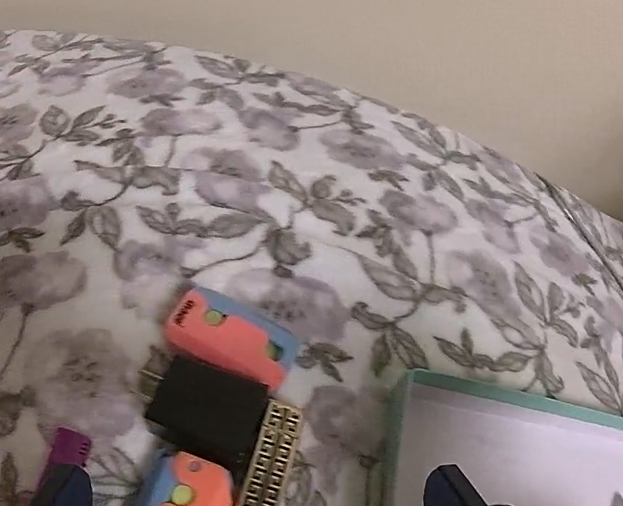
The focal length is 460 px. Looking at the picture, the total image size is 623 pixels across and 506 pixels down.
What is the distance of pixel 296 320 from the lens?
0.278 meters

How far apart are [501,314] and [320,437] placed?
17.8 centimetres

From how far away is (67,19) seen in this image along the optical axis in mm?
457

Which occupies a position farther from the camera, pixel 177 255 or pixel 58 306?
pixel 177 255

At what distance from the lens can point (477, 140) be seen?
51.0cm

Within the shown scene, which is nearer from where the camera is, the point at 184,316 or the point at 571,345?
the point at 184,316

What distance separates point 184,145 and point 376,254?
17.3 cm

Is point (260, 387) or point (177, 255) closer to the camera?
point (260, 387)

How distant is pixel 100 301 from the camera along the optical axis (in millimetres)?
252

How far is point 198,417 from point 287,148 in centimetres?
24.9

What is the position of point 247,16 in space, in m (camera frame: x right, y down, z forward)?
(-0.060, -0.261, 0.452)

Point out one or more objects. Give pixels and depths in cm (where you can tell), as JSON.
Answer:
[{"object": "purple strip", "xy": [67, 453]}, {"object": "gold lattice hair comb", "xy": [265, 483], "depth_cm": 19.9}, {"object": "black cube-shaped charger", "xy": [205, 419], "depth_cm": 19.9}]

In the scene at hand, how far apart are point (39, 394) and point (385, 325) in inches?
8.43

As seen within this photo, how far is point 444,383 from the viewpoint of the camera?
0.822ft

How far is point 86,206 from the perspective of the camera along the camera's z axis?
0.293m

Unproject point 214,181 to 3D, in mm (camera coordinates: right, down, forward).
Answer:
(-68, -53, 325)

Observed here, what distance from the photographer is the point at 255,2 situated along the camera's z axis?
17.38 inches

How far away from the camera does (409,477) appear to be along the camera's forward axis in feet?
0.756
